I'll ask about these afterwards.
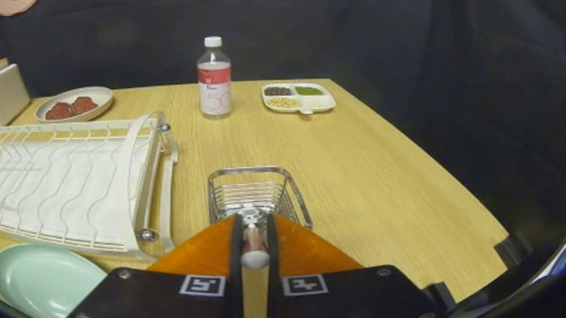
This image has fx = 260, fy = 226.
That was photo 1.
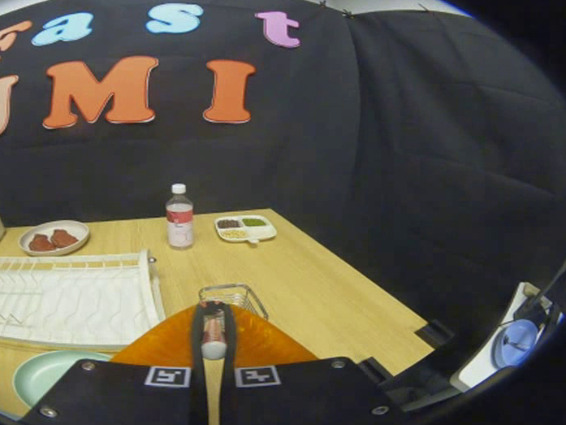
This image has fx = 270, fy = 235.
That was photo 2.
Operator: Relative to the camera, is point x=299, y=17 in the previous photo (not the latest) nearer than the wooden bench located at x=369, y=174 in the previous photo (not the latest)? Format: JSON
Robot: {"result": false}
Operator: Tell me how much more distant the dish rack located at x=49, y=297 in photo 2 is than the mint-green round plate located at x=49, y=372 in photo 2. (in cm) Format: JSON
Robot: {"result_cm": 14.3}
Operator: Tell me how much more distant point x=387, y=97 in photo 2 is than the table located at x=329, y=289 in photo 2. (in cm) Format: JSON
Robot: {"result_cm": 31.7}
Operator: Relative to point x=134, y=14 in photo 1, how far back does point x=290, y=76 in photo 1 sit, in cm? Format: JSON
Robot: {"result_cm": 26.1}
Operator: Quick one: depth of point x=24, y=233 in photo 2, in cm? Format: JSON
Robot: {"result_cm": 45.6}
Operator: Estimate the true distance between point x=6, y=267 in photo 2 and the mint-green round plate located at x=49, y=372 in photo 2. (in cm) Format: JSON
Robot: {"result_cm": 38.1}
